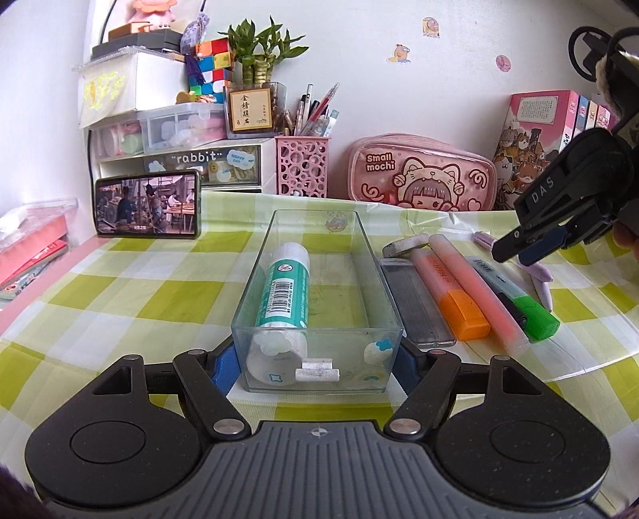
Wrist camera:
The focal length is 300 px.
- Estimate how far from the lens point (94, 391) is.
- 63mm
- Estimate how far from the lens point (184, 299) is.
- 206mm
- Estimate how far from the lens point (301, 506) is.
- 39mm
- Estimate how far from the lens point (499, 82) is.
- 359mm
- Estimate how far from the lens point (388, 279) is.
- 232mm
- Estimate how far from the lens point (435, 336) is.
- 176mm
